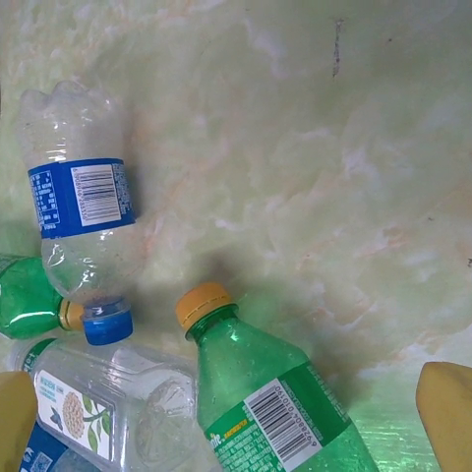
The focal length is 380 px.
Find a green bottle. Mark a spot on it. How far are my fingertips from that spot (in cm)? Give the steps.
Where the fingertips would meet: at (225, 386), depth ≈ 9.3 cm
Green bottle: at (270, 417), depth ≈ 15.4 cm
Ahead = object depth - fingertip depth = 15.4 - 9.3 = 6.1 cm
Right of the fingertips ≈ 2.0 cm
Down from the fingertips ≈ 3.7 cm
Straight-line distance = sqrt(ahead^2 + right^2 + down^2) = sqrt(6.1^2 + 2.0^2 + 3.7^2) = 7.4 cm
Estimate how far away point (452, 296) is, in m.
0.163
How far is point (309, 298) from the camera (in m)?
0.198
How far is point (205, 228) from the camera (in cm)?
23.1
